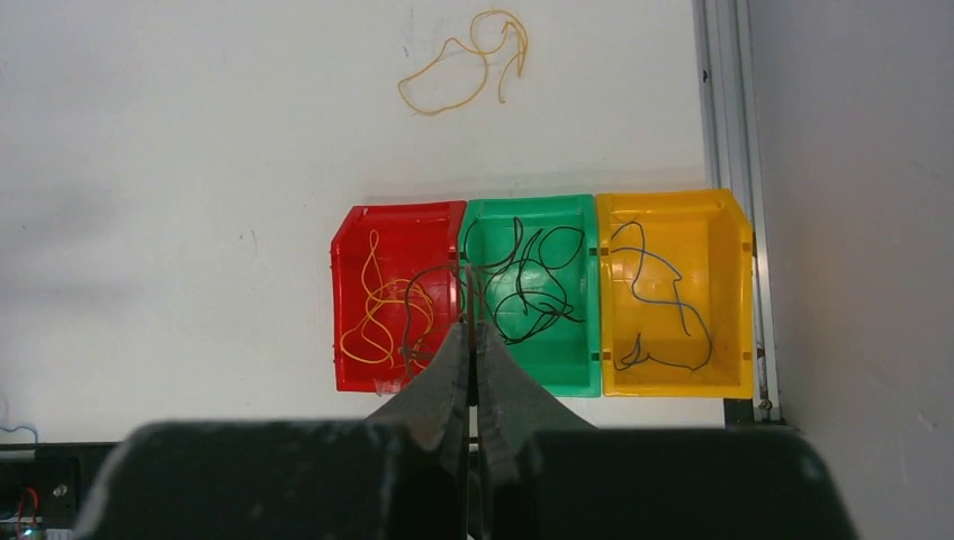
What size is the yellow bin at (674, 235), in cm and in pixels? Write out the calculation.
Real size ≈ 17.7 cm
Edges: (673, 194), (680, 395)
Size in the image = √((680 - 673)² + (395 - 194)²) = 201 px
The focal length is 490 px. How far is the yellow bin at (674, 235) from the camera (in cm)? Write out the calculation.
Depth = focal length × real size / size in the image = 490 × 17.7 / 201 = 43.1 cm
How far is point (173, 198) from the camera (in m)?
0.566
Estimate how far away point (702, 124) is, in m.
0.468
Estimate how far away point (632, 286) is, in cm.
47.4
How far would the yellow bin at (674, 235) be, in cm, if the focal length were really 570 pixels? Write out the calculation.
Depth = focal length × real size / size in the image = 570 × 17.7 / 201 = 50.2 cm
